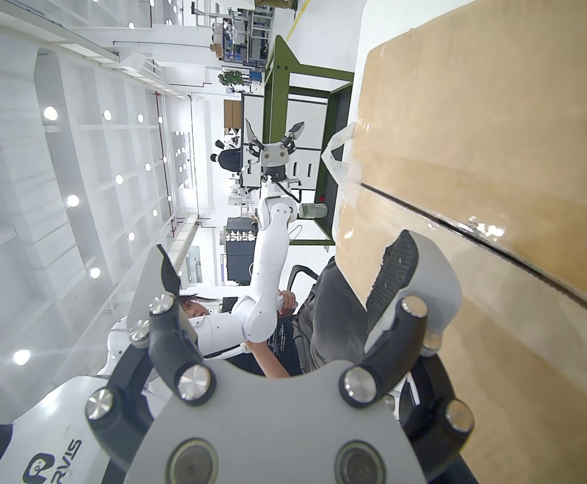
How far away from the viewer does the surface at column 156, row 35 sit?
14.4 feet
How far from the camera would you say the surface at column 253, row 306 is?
1.9 feet
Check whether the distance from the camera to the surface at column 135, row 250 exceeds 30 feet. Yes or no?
no
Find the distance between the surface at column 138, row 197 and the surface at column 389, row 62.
22.4 feet
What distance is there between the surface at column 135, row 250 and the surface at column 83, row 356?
8.4 feet
